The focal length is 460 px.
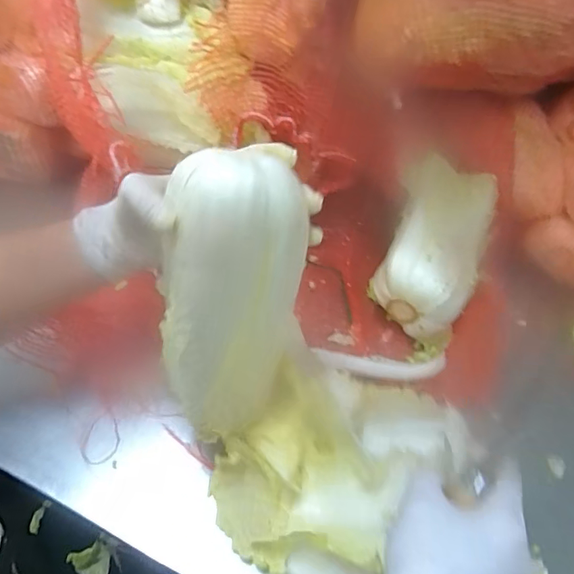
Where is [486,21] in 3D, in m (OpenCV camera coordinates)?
(0.174, -0.232, 0.399)

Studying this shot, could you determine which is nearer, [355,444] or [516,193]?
[355,444]

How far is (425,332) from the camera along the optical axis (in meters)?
0.479

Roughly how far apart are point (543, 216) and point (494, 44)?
9.64 inches

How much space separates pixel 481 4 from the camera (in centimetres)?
39.1

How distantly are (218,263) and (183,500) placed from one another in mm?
219

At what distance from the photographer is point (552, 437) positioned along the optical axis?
452 mm

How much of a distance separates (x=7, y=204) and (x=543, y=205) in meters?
0.707

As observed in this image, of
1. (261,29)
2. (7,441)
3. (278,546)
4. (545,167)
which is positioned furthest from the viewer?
(545,167)

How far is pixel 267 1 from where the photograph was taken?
51.4cm

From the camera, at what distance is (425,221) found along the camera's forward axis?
0.499 meters

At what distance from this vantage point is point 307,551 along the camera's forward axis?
13.82 inches

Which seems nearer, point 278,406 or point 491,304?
point 278,406

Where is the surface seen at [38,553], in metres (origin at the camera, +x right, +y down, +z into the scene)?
(-0.215, 0.230, 0.394)

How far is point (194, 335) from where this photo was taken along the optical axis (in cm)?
30.2

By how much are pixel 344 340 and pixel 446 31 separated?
30.8 centimetres

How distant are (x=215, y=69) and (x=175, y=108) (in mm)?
59

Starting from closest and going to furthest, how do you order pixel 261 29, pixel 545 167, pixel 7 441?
pixel 7 441
pixel 261 29
pixel 545 167

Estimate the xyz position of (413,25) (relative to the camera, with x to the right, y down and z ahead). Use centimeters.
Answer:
(11.2, -23.1, 40.2)

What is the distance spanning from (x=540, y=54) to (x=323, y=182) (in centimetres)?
26.8

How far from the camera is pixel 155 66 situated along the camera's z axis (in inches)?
19.95

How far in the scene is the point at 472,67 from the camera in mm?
434

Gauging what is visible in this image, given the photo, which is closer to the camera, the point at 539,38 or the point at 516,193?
the point at 539,38
